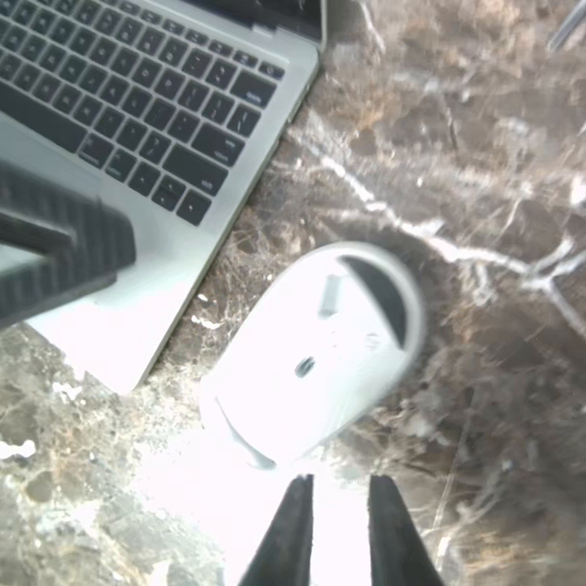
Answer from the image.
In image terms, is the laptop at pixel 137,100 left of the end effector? Yep.
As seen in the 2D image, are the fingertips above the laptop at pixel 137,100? Nope.
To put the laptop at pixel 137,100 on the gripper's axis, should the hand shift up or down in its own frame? Go up.
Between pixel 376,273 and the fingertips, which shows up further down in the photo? In the photo, the fingertips appear further down.
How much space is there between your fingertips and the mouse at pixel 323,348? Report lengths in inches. Close to 2.1 inches.
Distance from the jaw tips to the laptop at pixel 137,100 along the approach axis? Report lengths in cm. About 17.0 centimetres.
